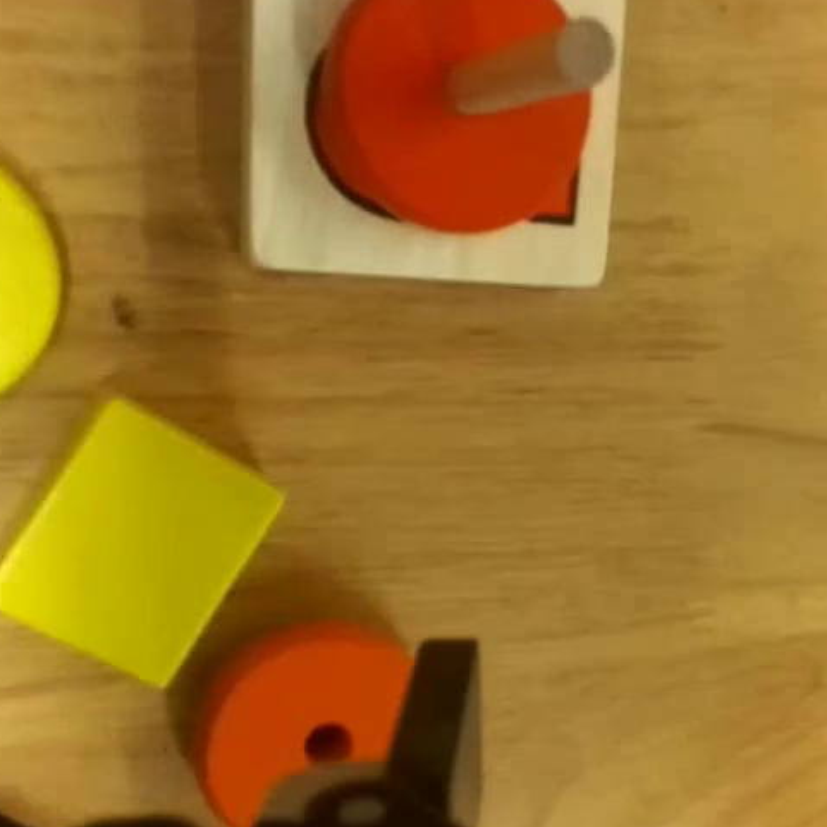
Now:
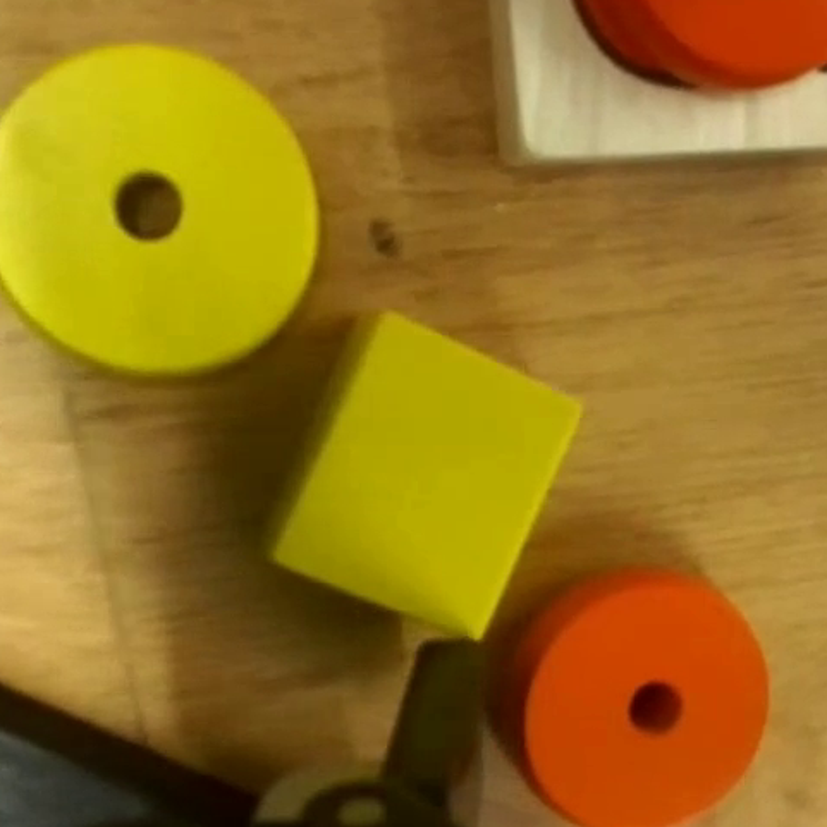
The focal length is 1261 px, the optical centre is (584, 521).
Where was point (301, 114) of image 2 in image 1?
[57, 197]
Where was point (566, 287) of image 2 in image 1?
[291, 372]
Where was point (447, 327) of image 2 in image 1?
[174, 401]
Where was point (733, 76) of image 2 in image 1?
[442, 225]
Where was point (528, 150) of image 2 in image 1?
[257, 259]
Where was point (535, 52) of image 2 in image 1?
[270, 178]
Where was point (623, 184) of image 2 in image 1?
[352, 289]
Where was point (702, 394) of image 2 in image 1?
[407, 476]
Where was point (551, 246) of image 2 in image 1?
[280, 335]
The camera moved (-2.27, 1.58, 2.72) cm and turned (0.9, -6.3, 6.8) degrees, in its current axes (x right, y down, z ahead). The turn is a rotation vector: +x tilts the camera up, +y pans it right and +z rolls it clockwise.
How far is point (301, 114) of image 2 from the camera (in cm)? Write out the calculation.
In image 1: (57, 197)
Lens distortion: small
Corrected for the turn = (57, 197) rotated by (-0.9, 6.3, -6.8) degrees = (183, 284)
Disparity in y = 284 - 114 = 170 px
Pixels from centre = 284 - 521 = -237 px
Depth = (focal length · move down - pixels from centre · move ahead) / disparity = (1261 · 1.58 - (-237) · 2.72) / 170 = (1992.38 - (-644.64)) / 170 = 2637.02 / 170 = 15.5 cm
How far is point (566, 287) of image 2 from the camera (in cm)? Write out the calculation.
In image 1: (291, 372)
Lens distortion: small
Corrected for the turn = (291, 372) rotated by (-0.9, 6.3, -6.8) degrees = (420, 422)
Disparity in x = 420 - 566 = -146 px
Pixels from centre = 420 - 584 = -164 px
Depth = (focal length · move right - pixels from centre · move ahead) / disparity = (1261 · (-2.27) - (-164) · 2.72) / (-146) = (-2862.47 - (-446.08)) / (-146) = -2416.39 / (-146) = 16.6 cm
